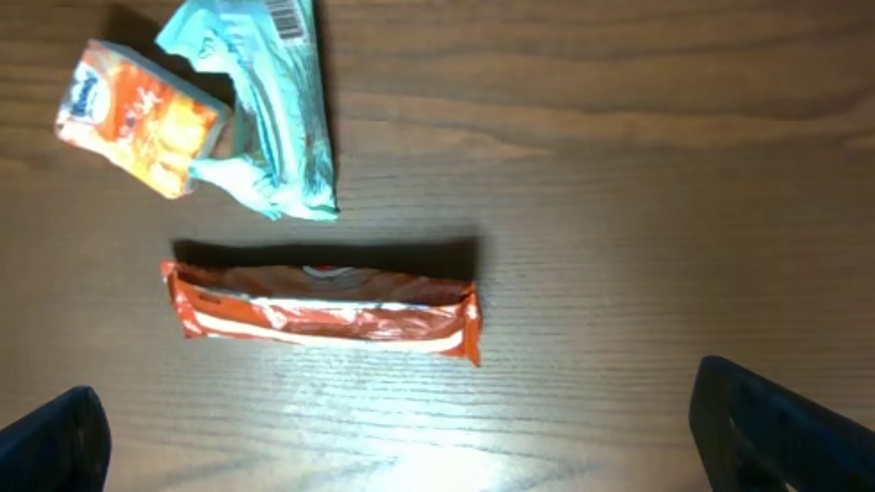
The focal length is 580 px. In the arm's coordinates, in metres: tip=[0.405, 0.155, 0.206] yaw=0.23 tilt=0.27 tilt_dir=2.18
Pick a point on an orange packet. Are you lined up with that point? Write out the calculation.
Orange packet: pixel (139, 116)
Spot straight below the gripper: (426, 206)
Gap right in the picture ~ -0.138 m
Gap up in the picture ~ 0.048 m
Picture right, in the arm's axes = (cos(yaw), sin(yaw)) = (cos(0.23), sin(0.23)) = (0.974, 0.228)
Picture up, in the arm's axes = (-sin(yaw), cos(yaw)) = (-0.228, 0.974)
Move = gap right * picture right + gap up * picture up = -0.138 * (0.974, 0.228) + 0.048 * (-0.228, 0.974) = (-0.145, 0.015) m
New position = tip + move = (0.405, 0.155) + (-0.145, 0.015) = (0.260, 0.170) m
Distance to move = sqrt((-0.145)**2 + 0.015**2) = 0.146 m
Lined up (within 0.02 m)? 0.146 >= 0.02, so no
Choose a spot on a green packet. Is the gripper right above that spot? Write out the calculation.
Green packet: pixel (241, 27)
Spot straight below the gripper: (426, 206)
Gap right in the picture ~ -0.082 m
Gap up in the picture ~ 0.087 m
Picture right, in the arm's axes = (cos(yaw), sin(yaw)) = (cos(0.23), sin(0.23)) = (0.974, 0.228)
Picture up, in the arm's axes = (-sin(yaw), cos(yaw)) = (-0.228, 0.974)
Move = gap right * picture right + gap up * picture up = -0.082 * (0.974, 0.228) + 0.087 * (-0.228, 0.974) = (-0.100, 0.066) m
New position = tip + move = (0.405, 0.155) + (-0.100, 0.066) = (0.305, 0.221) m
Distance to move = sqrt((-0.100)**2 + 0.066**2) = 0.120 m
Lined up (within 0.02 m)? 0.120 >= 0.02, so no
